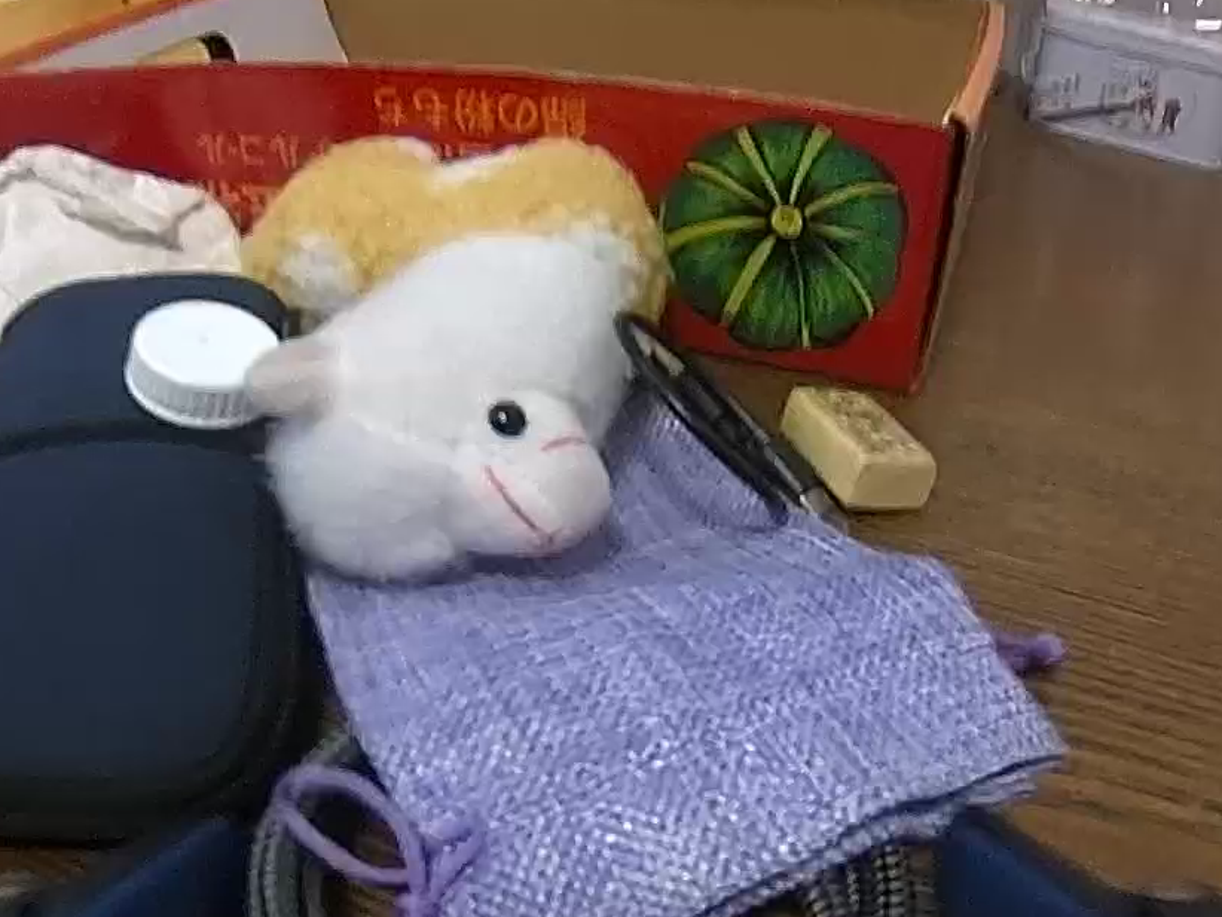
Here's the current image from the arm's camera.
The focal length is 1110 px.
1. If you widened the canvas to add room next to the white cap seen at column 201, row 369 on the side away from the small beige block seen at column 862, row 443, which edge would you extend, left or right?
left
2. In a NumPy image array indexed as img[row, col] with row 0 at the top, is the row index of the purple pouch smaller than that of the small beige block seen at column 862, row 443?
no
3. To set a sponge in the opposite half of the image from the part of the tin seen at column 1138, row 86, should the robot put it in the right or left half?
left
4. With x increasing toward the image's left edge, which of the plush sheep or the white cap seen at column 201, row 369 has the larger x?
the white cap
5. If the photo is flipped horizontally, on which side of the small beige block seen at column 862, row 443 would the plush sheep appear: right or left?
right
